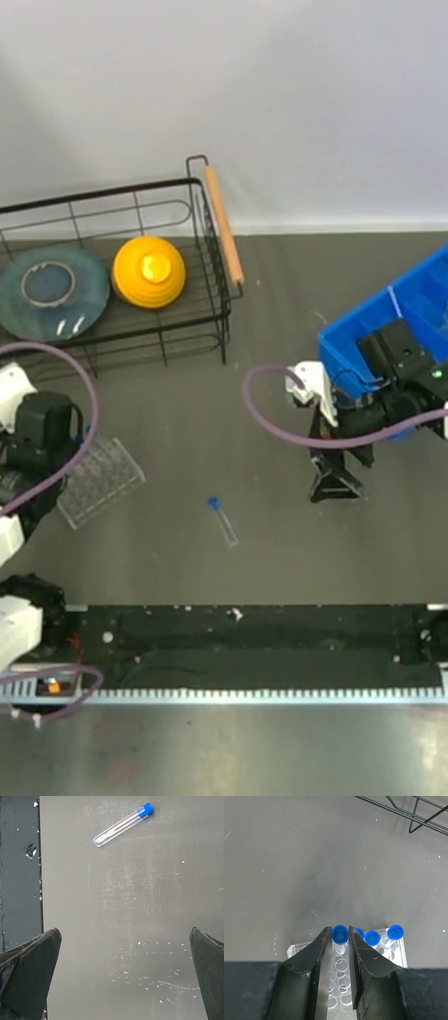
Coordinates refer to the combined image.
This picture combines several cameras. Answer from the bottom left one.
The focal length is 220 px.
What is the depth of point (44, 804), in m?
0.30
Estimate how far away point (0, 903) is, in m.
0.31
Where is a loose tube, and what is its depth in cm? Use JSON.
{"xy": [122, 824], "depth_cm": 27.8}
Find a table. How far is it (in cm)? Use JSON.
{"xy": [186, 870], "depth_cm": 26.0}
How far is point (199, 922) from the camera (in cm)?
25.6
